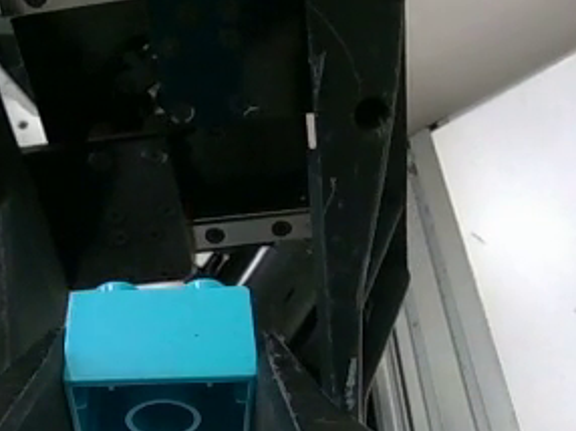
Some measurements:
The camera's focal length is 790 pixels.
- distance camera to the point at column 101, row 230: 8.5 inches.
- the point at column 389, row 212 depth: 8.1 inches.
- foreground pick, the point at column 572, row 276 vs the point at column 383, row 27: The point at column 383, row 27.
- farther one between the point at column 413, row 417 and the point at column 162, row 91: The point at column 413, row 417.
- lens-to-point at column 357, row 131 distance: 6.9 inches.
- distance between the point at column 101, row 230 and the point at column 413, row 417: 14.2 inches.
